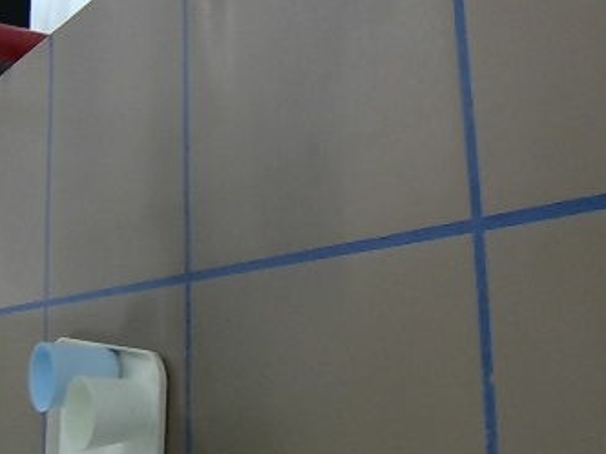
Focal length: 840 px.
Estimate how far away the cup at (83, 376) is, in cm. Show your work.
Physical span: about 10.0 cm
Edge pixels: (30, 376), (117, 376)
Span in the image = 117 - 30 = 87 px
Distance = focal length * physical span / span in the image = 840 * 10.0 / 87 = 96.6 cm
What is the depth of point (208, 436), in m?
0.82
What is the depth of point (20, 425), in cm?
122.6
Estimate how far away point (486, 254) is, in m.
0.56
